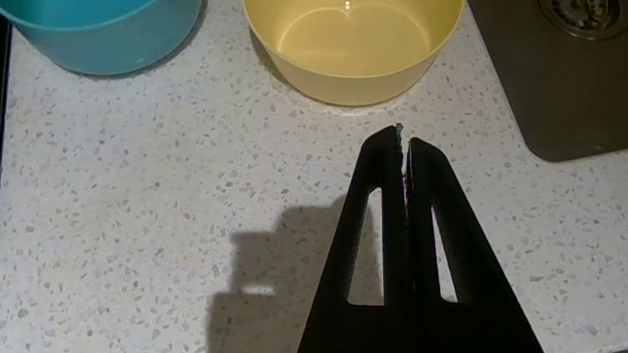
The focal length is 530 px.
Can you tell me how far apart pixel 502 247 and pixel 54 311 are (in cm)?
23.1

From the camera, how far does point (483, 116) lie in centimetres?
30.8

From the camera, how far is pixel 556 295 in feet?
0.856

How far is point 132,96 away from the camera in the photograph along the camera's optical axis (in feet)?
1.067

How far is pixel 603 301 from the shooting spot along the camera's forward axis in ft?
0.847

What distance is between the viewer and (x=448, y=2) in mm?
303

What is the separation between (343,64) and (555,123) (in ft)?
0.440

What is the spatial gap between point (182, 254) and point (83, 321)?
0.186 ft

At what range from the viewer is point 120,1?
1.149ft

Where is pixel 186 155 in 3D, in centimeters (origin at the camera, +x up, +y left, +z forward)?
(1.2, 7.2, 30.7)

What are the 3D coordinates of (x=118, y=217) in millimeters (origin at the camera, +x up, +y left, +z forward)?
(-22, 105, 293)

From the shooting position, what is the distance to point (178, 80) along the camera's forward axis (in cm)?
32.8

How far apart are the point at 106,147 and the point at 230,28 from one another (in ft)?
0.353

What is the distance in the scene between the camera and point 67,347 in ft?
0.870

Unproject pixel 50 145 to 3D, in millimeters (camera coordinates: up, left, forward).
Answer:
(18, 152, 314)

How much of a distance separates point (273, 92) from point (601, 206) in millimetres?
198

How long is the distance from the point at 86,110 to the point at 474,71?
0.236 m

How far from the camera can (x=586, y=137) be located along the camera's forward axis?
0.308 meters
